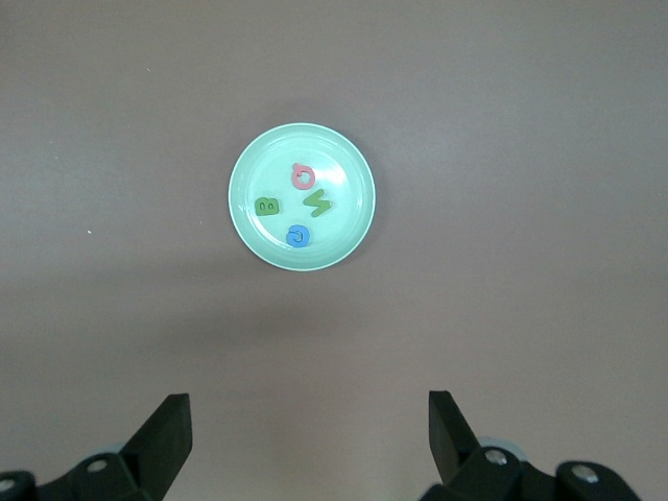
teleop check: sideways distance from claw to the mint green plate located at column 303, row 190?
left by 0.032 metres

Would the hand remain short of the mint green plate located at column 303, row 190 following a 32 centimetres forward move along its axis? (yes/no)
yes

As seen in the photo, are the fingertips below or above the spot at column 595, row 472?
above

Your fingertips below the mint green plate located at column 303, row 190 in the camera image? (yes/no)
yes

